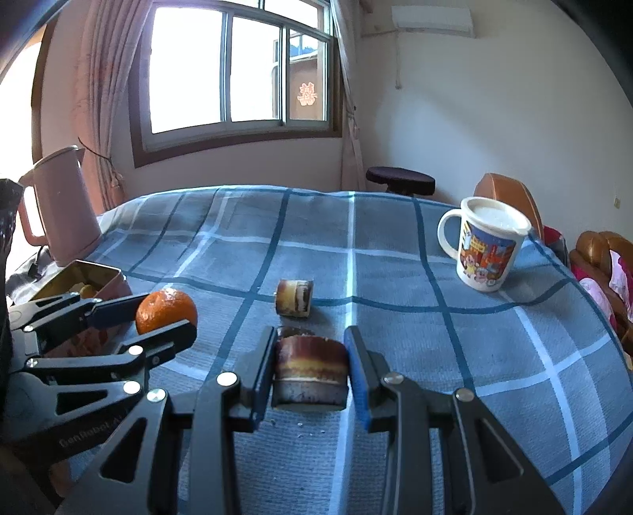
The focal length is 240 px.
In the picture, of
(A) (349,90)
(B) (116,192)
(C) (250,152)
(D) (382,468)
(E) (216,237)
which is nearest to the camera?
(D) (382,468)

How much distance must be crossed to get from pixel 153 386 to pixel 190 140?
135.6cm

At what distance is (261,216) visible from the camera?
35.7 centimetres

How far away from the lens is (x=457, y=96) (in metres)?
1.45

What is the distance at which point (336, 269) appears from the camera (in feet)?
0.94

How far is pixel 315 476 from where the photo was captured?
10.4 centimetres

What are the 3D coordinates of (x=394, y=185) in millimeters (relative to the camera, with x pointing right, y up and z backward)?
(703, 698, -1815)

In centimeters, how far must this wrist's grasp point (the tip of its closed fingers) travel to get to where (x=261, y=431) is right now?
7.4

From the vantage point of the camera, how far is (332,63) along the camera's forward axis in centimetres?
164.0

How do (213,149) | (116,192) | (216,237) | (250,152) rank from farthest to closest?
(250,152) > (213,149) > (116,192) > (216,237)

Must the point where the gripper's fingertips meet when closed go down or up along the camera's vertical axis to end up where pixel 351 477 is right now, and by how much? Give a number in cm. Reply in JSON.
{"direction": "down", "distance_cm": 8.1}

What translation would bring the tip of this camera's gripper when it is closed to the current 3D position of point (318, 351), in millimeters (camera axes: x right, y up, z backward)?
(3, 3, 31)

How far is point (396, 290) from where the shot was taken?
0.26 meters

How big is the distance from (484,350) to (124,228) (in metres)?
0.60

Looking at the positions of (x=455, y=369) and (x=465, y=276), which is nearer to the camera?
(x=455, y=369)

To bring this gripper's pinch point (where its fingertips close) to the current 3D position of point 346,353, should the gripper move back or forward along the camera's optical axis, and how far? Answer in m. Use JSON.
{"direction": "back", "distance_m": 0.023}

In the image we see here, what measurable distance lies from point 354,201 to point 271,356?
0.30 metres

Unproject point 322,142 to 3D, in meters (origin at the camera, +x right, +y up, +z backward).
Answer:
(0.119, 1.140, -1.942)

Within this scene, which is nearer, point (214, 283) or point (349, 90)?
point (214, 283)

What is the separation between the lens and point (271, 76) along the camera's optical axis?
1364mm

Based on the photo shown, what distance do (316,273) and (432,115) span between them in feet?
7.73

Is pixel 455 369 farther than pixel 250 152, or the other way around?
pixel 250 152

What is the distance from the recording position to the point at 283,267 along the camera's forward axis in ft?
0.96

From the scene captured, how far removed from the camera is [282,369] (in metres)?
0.10

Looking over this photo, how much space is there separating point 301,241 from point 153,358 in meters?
0.26

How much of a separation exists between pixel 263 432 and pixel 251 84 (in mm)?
1850

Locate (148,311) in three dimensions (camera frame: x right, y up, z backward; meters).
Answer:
(-0.103, -0.026, -0.130)
